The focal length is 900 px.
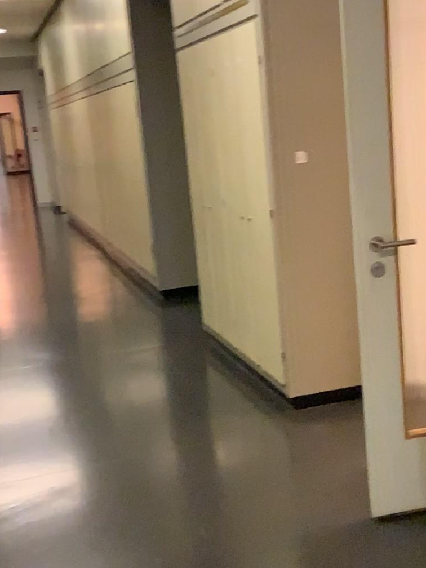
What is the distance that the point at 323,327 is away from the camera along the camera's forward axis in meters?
4.29

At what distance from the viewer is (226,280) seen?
4.84 metres

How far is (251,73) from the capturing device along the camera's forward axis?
4.01 metres

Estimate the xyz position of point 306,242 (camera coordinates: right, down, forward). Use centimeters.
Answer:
(44, -19, 420)

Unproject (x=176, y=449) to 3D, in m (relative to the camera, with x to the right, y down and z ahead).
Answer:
(-0.16, 0.73, 3.95)

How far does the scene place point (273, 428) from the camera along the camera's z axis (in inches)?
162

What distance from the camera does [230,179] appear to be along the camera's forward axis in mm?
4458

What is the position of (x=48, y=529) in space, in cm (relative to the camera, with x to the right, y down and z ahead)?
(-59, 89, 327)

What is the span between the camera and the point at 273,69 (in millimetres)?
4008

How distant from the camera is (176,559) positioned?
2.96 metres

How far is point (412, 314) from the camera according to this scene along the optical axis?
290 cm

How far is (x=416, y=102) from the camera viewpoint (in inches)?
122
